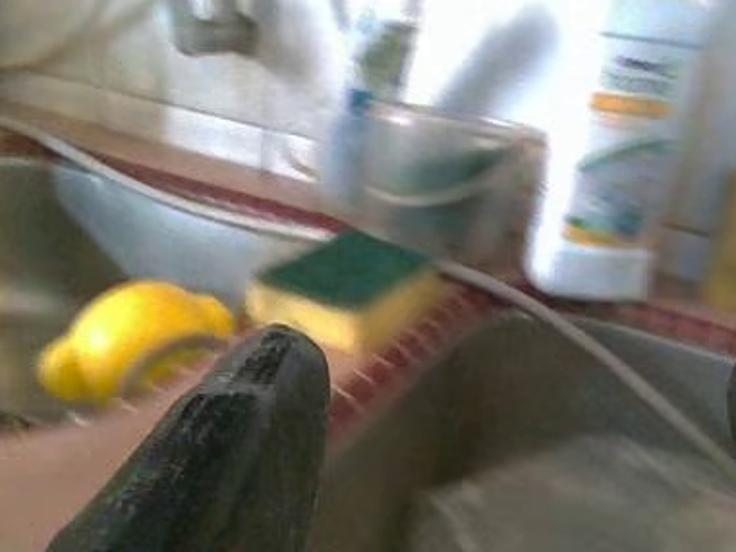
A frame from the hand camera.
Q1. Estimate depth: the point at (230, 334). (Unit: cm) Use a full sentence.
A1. The picture puts the point at (230, 334) at a depth of 60.4 centimetres.

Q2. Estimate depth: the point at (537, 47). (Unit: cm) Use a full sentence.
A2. The picture puts the point at (537, 47) at a depth of 52.4 centimetres.

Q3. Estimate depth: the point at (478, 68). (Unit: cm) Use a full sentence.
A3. The picture puts the point at (478, 68) at a depth of 55.1 centimetres.

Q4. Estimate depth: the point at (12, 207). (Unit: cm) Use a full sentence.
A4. The picture puts the point at (12, 207) at a depth of 68.5 centimetres.

